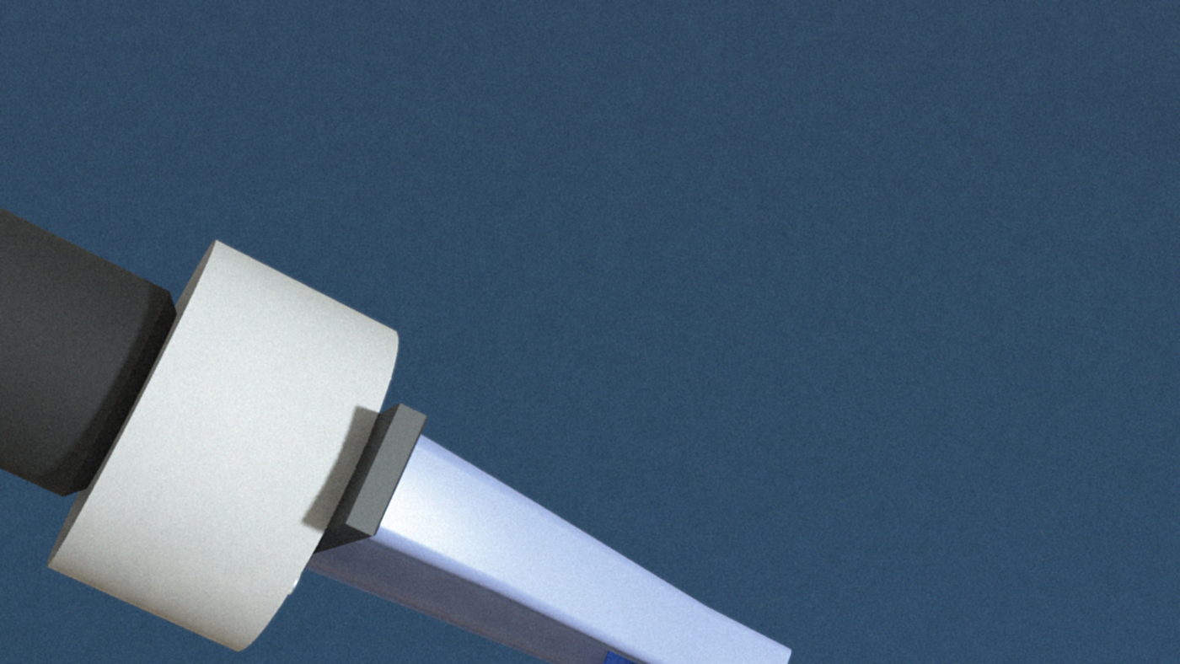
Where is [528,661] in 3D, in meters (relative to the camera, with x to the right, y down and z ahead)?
(-0.069, 0.369, 1.939)

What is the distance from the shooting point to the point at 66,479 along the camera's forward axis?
0.306 metres

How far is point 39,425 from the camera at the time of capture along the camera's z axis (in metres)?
0.299

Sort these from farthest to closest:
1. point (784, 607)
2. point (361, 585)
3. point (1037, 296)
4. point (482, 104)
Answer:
point (482, 104) → point (1037, 296) → point (784, 607) → point (361, 585)

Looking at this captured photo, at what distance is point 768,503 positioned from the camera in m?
2.225

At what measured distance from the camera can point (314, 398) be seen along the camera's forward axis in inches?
11.82

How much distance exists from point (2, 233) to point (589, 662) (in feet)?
0.482

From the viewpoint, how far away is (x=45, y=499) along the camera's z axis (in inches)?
87.04

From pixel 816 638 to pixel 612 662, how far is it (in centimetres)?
166.3

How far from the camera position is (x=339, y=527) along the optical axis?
0.959 feet

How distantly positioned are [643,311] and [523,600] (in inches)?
93.96

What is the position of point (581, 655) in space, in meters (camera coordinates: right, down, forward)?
(-0.002, 0.068, 0.363)

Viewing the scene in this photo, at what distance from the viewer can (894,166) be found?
3.217 m

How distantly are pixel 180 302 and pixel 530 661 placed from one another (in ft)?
5.420

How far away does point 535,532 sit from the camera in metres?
0.309

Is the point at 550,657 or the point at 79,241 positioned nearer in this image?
the point at 550,657

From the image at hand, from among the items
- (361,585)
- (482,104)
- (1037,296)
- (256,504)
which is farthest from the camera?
(482,104)

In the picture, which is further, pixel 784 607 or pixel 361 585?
pixel 784 607

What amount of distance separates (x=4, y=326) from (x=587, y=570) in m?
0.110

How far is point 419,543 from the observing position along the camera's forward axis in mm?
298

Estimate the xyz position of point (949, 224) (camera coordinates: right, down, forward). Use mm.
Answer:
(620, -185, 2991)

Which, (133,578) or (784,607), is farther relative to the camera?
(784,607)

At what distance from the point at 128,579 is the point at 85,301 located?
49mm
